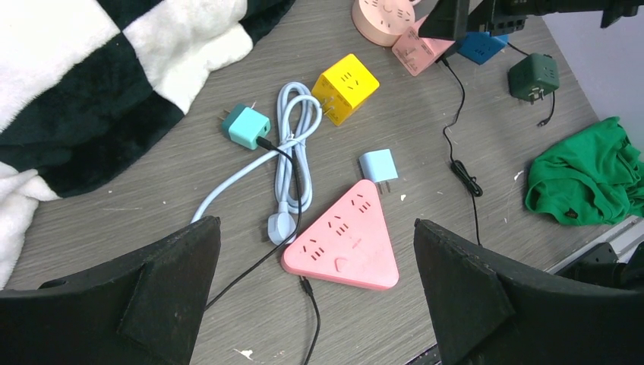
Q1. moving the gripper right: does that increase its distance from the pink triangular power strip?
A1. no

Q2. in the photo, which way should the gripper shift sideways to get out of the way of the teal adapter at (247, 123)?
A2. right

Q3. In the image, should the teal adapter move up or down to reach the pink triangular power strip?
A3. down

